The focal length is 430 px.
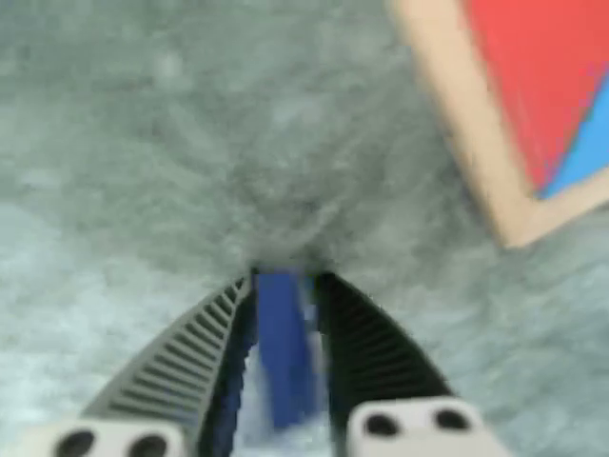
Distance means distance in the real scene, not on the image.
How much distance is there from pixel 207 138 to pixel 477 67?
2.20 inches

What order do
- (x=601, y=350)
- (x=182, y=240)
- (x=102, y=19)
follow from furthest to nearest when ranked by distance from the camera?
(x=601, y=350) → (x=182, y=240) → (x=102, y=19)

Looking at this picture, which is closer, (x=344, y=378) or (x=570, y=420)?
(x=344, y=378)

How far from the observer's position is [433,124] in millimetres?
96

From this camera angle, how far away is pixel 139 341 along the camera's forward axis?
11.9 cm

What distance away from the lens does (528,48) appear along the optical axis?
8.2cm

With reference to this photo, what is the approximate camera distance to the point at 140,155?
9.3 cm

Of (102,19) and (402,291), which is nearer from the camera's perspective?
(102,19)

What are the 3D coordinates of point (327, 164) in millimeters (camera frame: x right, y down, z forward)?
(8, -13, 98)

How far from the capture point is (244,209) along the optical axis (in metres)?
0.10

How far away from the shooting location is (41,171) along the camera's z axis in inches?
3.68

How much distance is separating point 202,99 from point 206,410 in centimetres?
6.0

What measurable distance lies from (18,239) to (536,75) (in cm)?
11.7

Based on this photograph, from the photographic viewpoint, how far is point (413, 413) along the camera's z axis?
72 millimetres

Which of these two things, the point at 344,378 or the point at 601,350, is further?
the point at 601,350

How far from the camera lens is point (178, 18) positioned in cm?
8.0

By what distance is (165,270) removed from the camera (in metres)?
0.11

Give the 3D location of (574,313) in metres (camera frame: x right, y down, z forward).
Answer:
(0.083, 0.027, 0.129)

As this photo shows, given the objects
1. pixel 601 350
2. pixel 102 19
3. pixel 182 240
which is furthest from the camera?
pixel 601 350

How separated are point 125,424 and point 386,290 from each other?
7.1 centimetres

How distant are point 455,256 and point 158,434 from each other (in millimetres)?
82

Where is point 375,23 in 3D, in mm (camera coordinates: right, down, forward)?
(16, -39, 85)

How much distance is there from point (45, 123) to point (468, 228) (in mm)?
100
